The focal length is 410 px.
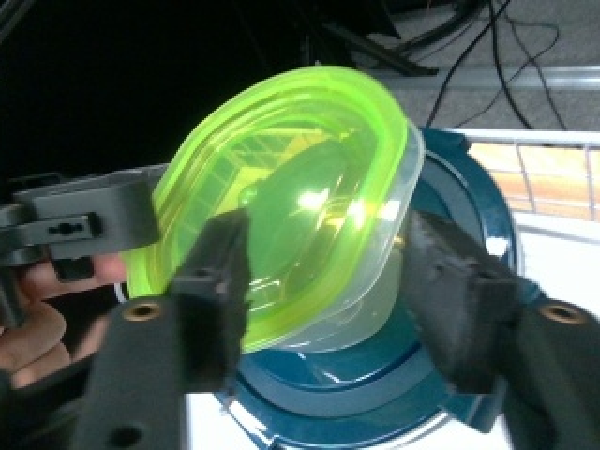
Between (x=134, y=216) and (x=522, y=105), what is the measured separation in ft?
4.58

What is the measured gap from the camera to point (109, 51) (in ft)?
3.26

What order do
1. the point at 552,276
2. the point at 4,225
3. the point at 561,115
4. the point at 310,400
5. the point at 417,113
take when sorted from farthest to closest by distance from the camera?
the point at 417,113, the point at 561,115, the point at 552,276, the point at 310,400, the point at 4,225

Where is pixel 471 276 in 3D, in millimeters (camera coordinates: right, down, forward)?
(31, 9, 74)

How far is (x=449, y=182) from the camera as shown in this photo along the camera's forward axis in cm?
17.0

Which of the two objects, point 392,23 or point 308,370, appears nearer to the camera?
point 308,370

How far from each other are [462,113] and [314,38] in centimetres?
59.3

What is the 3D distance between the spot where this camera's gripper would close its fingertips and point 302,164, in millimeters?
41

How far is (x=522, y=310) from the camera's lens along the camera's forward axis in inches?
2.85

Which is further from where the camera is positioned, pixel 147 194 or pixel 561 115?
pixel 561 115

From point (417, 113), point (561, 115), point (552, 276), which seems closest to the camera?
point (552, 276)

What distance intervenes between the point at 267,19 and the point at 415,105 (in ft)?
1.99

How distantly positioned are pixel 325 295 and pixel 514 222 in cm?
8.8

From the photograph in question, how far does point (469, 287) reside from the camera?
73 millimetres

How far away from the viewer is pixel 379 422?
13.9 cm

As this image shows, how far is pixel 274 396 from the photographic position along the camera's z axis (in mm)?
165

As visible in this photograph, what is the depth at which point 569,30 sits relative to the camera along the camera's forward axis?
1317 mm

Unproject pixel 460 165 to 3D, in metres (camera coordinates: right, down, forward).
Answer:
(0.066, -0.024, 0.170)

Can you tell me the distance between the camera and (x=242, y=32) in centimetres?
131.6

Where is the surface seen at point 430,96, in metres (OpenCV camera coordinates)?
(0.469, -0.464, 1.483)

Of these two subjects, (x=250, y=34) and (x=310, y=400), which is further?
(x=250, y=34)

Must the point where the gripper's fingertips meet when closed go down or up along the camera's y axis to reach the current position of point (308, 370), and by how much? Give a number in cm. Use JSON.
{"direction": "down", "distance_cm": 5.2}

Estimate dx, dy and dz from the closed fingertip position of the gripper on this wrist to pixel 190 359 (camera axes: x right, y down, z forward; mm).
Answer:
(-26, 19, -37)

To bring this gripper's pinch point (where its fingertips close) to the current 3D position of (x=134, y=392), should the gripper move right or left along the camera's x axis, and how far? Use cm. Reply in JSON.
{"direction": "left", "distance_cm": 2.6}

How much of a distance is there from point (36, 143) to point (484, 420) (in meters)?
1.04

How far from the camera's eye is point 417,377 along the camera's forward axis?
14.0 cm

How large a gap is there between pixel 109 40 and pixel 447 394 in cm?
112.6
